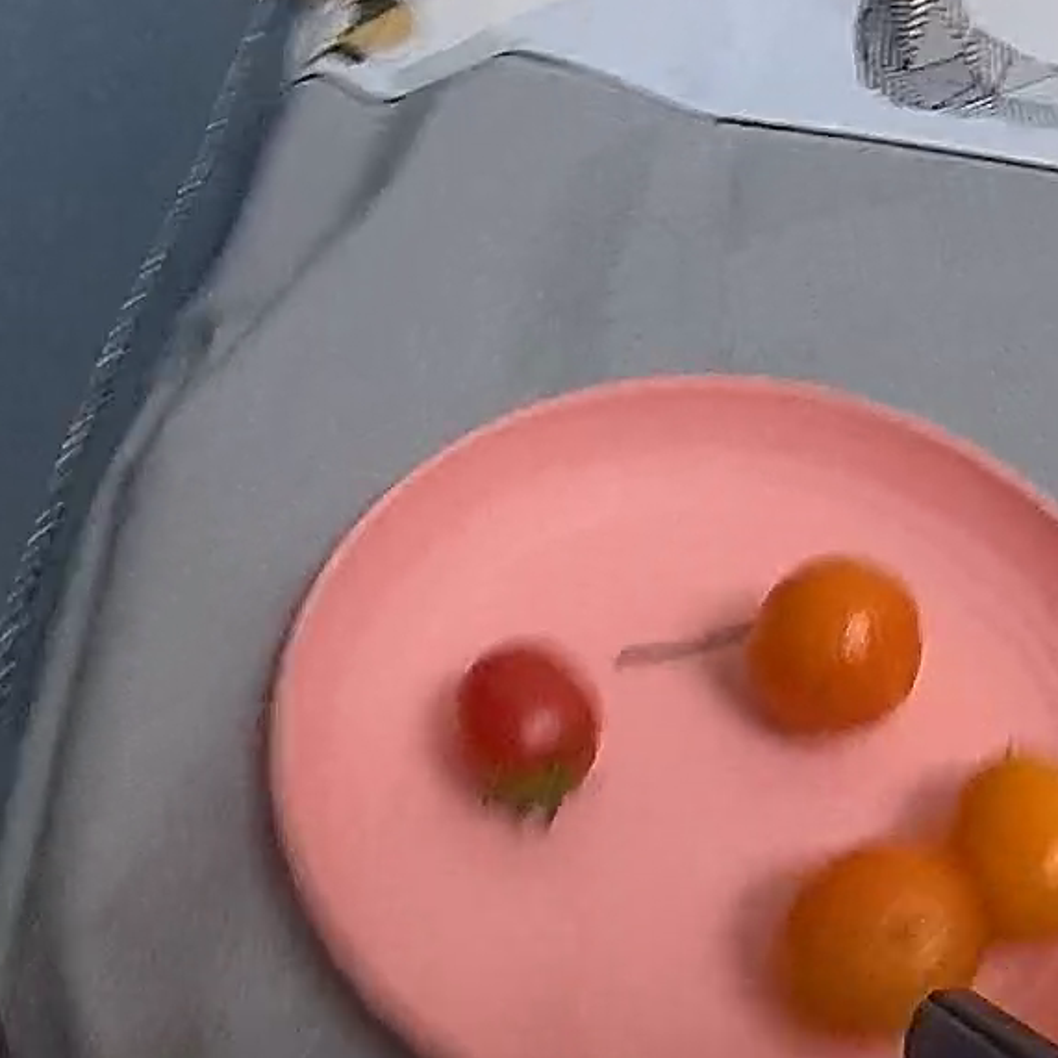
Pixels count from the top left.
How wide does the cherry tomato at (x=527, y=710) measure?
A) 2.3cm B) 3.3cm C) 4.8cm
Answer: B
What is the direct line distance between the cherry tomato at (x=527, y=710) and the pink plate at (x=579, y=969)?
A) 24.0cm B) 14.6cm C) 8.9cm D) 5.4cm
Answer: D
